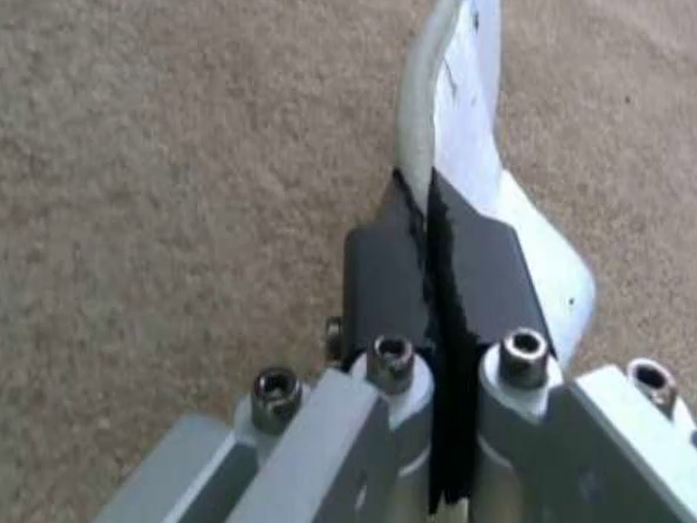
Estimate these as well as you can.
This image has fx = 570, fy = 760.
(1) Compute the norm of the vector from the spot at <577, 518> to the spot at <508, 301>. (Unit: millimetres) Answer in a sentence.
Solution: The direct distance between the spot at <577, 518> and the spot at <508, 301> works out to 34 millimetres.
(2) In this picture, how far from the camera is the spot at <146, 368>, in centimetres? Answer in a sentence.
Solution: Along the camera's viewing axis, the spot at <146, 368> is 19.0 centimetres out.
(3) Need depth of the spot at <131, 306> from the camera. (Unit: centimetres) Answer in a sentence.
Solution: The camera sees the spot at <131, 306> at a depth of 19.8 centimetres.
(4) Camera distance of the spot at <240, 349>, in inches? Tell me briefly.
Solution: The depth of the spot at <240, 349> is 8.2 inches.
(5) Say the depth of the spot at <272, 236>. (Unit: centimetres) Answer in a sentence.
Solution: From the viewpoint of this photo, the spot at <272, 236> is 23.7 centimetres away.
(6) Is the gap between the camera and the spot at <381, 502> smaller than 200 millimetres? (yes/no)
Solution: yes
